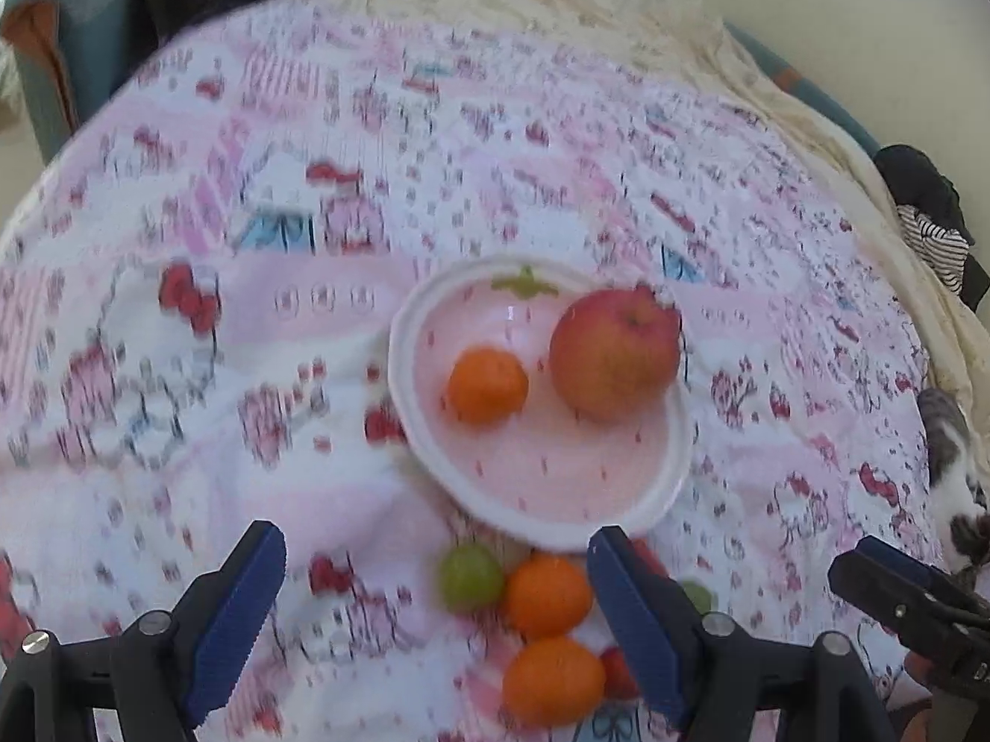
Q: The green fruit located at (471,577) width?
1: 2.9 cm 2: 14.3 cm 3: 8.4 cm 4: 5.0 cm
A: 1
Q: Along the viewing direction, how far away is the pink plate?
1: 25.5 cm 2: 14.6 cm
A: 1
